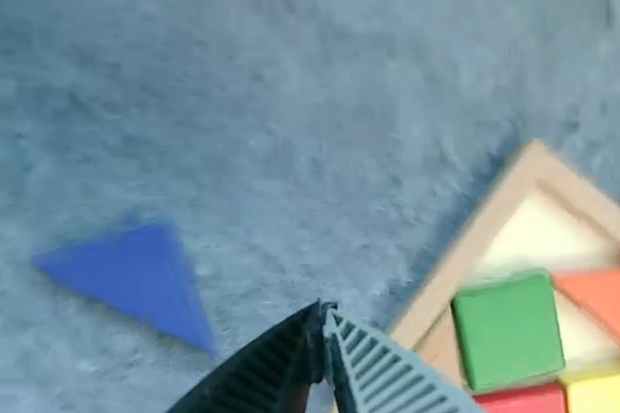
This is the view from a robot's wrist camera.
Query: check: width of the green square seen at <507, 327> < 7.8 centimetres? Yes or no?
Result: yes
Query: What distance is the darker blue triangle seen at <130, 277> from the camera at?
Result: 16.7 centimetres
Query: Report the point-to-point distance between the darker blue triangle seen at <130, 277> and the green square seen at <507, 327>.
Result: 13.0 centimetres
